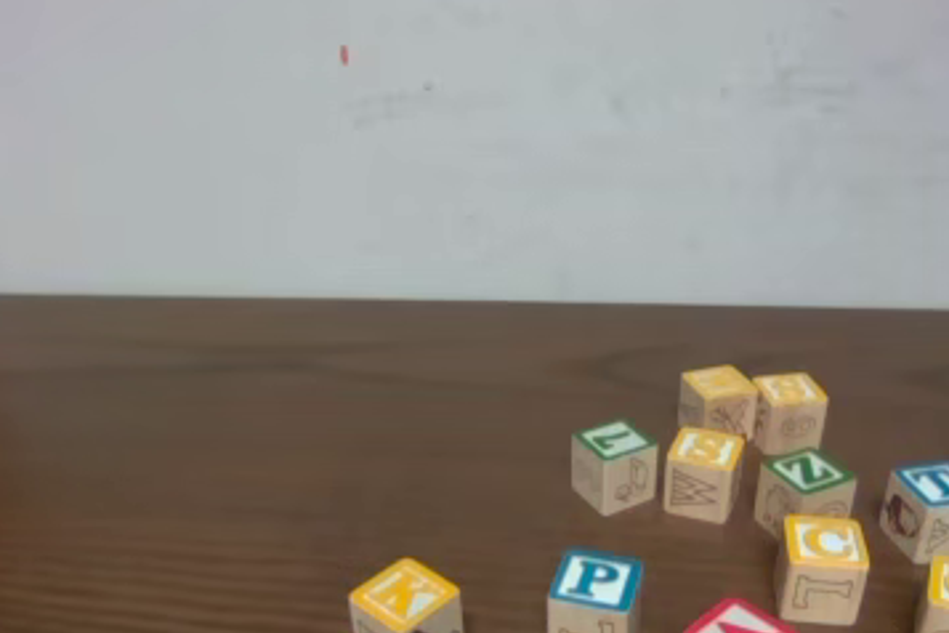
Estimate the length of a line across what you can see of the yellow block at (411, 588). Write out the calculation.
Physical size ≈ 2.8 cm
Edge pixels: (374, 615), (435, 572)
Size in pixels = √((435 - 374)² + (615 - 572)²) = 75 px
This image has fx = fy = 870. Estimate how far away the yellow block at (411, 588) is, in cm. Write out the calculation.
Distance from the camera = focal length · physical size / size in pixels = 870 · 2.8 / 75 = 32.5 cm
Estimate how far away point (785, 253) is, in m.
0.588
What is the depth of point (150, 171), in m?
0.611
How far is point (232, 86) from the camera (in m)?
0.573
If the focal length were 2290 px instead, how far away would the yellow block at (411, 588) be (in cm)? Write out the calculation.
Distance from the camera = focal length · physical size / size in pixels = 2290 · 2.8 / 75 = 85.5 cm
